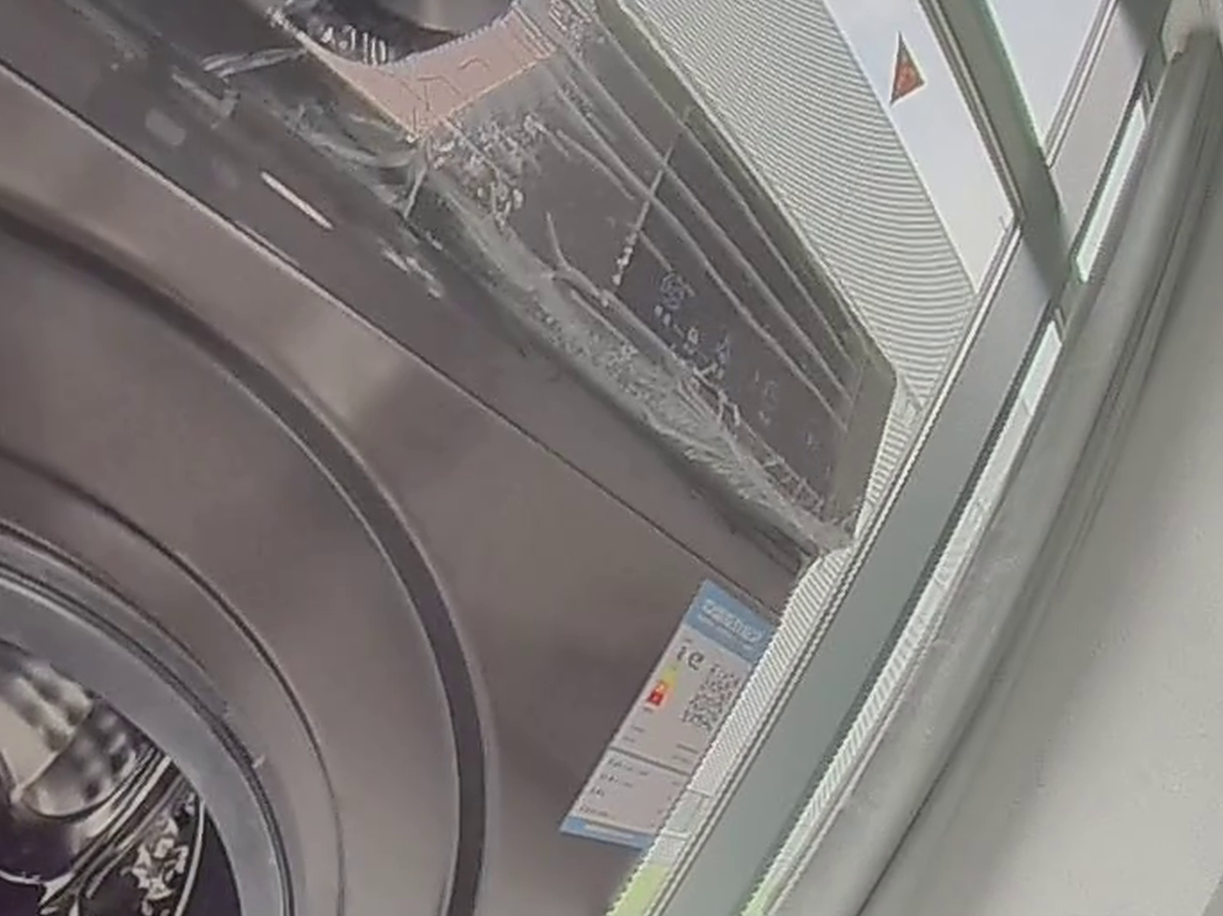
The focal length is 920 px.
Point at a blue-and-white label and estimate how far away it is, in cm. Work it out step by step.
Location: (719, 646)
Edges: (603, 842), (742, 605)
Apparent span = √((742 − 603)² + (842 − 605)²) = 275 px
True span ≈ 11.2 cm
Depth = focal length × true span / apparent span = 920 × 11.2 / 275 = 37.5 cm
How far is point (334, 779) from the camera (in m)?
0.279
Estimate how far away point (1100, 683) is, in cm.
207.9
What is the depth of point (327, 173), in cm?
20.8
